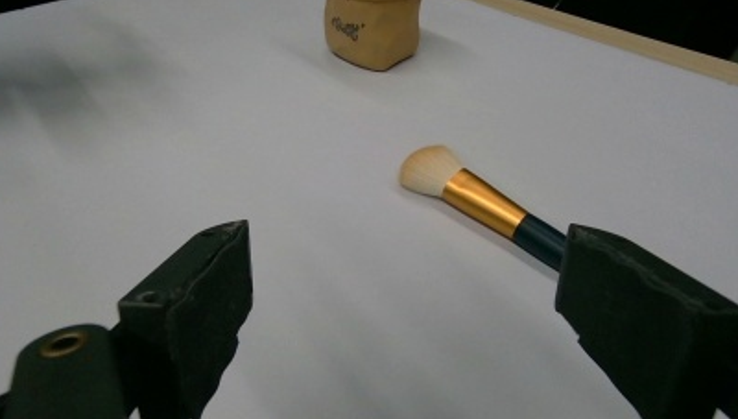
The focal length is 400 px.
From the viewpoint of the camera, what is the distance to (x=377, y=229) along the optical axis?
0.226 metres

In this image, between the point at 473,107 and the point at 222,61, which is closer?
the point at 473,107

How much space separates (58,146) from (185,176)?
107 millimetres

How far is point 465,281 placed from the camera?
0.201 metres

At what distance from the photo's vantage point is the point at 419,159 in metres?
0.240

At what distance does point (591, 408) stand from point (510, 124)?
19.2 cm

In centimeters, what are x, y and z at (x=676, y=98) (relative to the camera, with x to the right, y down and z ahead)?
(23.5, -8.5, 30.7)

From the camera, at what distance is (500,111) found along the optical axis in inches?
11.84

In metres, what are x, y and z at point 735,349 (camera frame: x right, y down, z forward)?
(0.059, 0.022, 0.064)

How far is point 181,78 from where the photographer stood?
0.347m

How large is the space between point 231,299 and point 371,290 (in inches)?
4.79

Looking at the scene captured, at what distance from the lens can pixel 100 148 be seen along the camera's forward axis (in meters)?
0.281

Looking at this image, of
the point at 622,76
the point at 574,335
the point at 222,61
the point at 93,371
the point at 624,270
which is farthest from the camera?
the point at 222,61

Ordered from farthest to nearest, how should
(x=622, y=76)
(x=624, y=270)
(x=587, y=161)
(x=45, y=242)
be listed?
(x=622, y=76), (x=587, y=161), (x=45, y=242), (x=624, y=270)

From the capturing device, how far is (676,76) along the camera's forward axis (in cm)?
33.0

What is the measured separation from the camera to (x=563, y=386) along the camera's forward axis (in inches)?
6.50

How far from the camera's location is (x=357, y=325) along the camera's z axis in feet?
0.612

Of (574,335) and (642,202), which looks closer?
(574,335)

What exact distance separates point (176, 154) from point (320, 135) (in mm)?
100

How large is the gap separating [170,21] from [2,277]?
33.1 centimetres

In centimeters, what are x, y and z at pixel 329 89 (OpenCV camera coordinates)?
(-3.3, -9.8, 32.9)

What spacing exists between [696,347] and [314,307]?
0.505ft

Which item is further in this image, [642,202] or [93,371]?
[642,202]
